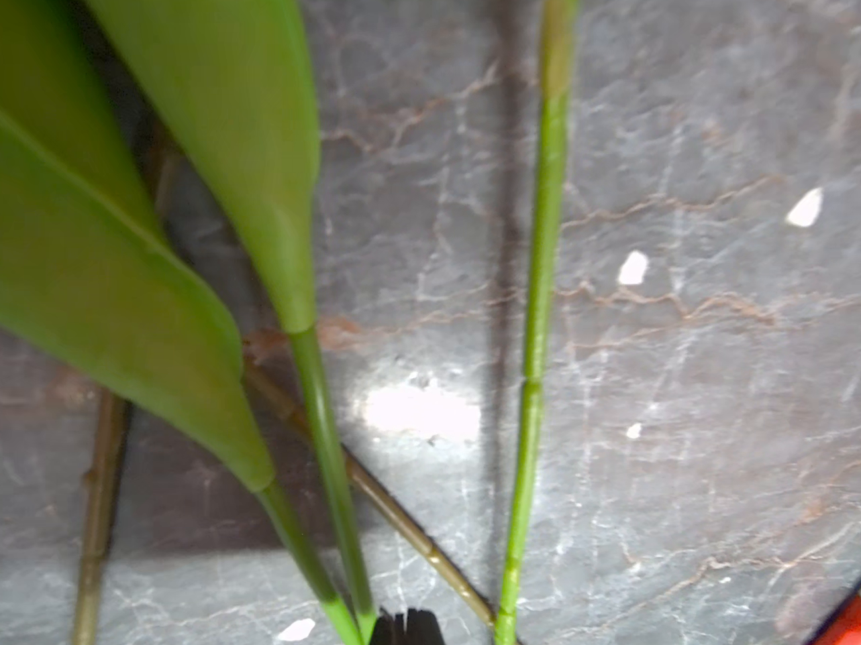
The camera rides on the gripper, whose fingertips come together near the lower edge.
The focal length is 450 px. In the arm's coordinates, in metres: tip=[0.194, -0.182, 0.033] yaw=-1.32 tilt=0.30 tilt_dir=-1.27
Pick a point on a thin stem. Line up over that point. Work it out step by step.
Thin stem: at (278, 400)
Where the gripper would land: (379, 554)
Error right in the image ≈ -0.020 m
Error up in the image ≈ 0.044 m
Image right, in the arm's axes = (cos(yaw), sin(yaw)) = (cos(-1.32), sin(-1.32)) = (0.248, -0.969)
Image up, in the arm's axes = (-sin(yaw), cos(yaw)) = (0.969, 0.248)
Move = error right × image right + error up × image up = -0.020 × (0.248, -0.969) + 0.044 × (0.969, 0.248) = (0.038, 0.030) m
Target = tip + move = (0.194, -0.182) + (0.038, 0.030) = (0.232, -0.152) m
Distance to move = √(0.038² + 0.030²) = 0.048 m
Lined up already (within 0.02 m)? 0.048 ≥ 0.02, so no
